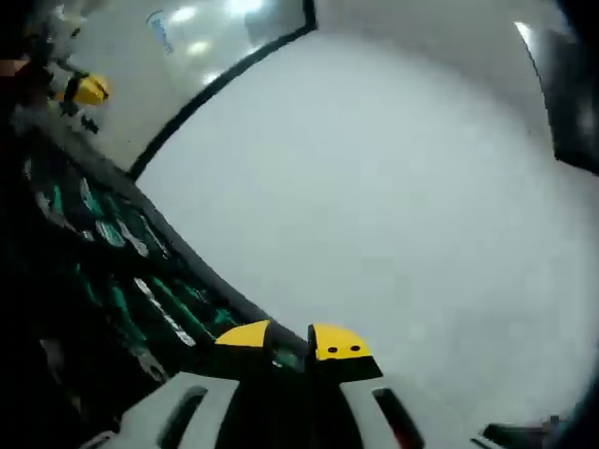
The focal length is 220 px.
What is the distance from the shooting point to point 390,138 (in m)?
0.725

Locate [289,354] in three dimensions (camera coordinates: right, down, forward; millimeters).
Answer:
(-14, 202, 295)

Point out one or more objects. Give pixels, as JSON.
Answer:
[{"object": "open toolbox", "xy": [89, 286]}]

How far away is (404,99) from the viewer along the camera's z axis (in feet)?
2.580

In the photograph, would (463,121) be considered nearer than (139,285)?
No

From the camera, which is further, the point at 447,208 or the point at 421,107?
the point at 421,107

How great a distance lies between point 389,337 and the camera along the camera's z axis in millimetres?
526

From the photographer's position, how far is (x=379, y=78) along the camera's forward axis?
33.37 inches

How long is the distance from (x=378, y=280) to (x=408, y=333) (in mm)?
189

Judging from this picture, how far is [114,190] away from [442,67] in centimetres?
167.7

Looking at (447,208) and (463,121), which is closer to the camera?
(447,208)

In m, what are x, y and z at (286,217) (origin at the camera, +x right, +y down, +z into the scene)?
(-0.042, -0.021, 0.683)

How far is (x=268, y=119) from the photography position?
82.5 cm

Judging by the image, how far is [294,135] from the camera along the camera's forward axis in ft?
2.558

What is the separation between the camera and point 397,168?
0.682m

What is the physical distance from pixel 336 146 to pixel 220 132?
1.646ft

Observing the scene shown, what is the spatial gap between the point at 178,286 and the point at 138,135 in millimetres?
914

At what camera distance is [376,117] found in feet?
2.504
